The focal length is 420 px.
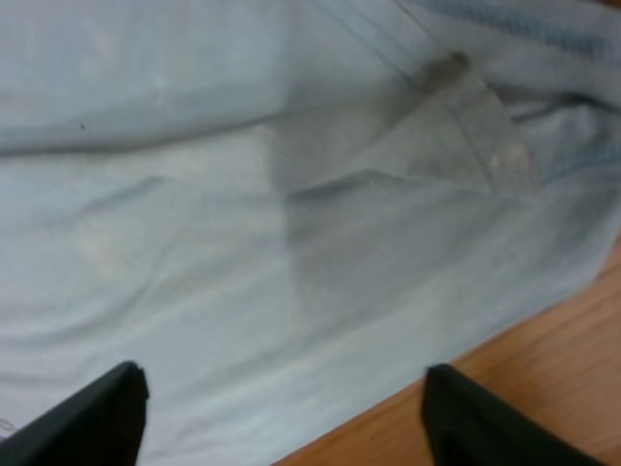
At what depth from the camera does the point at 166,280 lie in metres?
0.21

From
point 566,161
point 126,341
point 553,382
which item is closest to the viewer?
point 566,161

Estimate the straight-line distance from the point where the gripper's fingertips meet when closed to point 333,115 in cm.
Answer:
10.4

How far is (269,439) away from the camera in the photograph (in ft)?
0.87

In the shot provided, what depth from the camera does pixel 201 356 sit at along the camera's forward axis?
0.24 m

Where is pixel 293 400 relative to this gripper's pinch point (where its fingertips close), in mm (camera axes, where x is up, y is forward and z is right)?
(-63, 149, -4)

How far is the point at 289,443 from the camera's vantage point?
263mm

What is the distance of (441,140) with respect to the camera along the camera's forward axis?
15.4 centimetres

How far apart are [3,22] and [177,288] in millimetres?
138

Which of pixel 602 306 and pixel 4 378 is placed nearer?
pixel 602 306

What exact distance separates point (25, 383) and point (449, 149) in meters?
0.30

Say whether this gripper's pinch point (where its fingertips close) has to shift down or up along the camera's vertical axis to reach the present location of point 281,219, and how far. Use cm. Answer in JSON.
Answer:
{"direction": "up", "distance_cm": 4.1}

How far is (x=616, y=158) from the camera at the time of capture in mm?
150

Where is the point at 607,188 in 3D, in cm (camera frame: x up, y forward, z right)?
(1.6, 15.9, 10.8)

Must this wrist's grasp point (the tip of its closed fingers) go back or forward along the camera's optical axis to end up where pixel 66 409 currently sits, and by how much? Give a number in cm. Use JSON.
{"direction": "back", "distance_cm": 2.8}

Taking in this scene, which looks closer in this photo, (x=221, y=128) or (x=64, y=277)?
(x=221, y=128)

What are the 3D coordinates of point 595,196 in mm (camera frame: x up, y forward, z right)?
(14, 163, 106)

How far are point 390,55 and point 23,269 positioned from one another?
0.718ft

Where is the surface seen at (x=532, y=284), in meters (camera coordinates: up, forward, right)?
(-0.022, 0.187, 0.096)

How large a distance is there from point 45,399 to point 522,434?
12.47 inches

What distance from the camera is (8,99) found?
17.7cm

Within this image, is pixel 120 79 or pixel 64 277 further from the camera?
pixel 64 277

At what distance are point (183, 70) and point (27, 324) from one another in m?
0.19

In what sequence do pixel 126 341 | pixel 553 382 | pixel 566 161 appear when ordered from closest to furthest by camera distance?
pixel 566 161
pixel 553 382
pixel 126 341

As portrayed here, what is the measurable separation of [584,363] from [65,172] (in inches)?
10.23

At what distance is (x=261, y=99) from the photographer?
0.16 metres

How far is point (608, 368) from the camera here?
20.5cm
